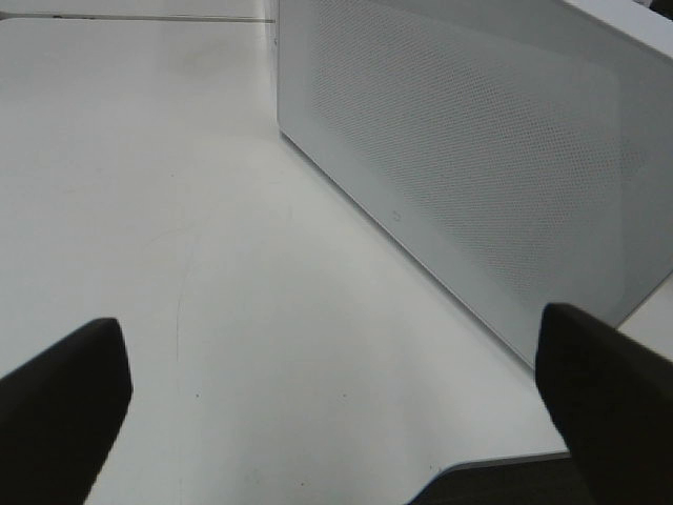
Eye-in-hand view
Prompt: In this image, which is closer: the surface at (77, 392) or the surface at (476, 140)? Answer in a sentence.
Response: Of the surface at (77, 392) and the surface at (476, 140), the camera is closer to the surface at (77, 392).

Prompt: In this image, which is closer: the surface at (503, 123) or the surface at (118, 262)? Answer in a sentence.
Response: Of the surface at (503, 123) and the surface at (118, 262), the camera is closer to the surface at (503, 123).

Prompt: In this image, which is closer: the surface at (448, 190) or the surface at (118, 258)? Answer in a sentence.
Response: Of the surface at (448, 190) and the surface at (118, 258), the camera is closer to the surface at (448, 190).

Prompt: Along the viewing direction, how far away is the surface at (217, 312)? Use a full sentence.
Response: The distance between the camera and the surface at (217, 312) comes out to 0.411 metres.

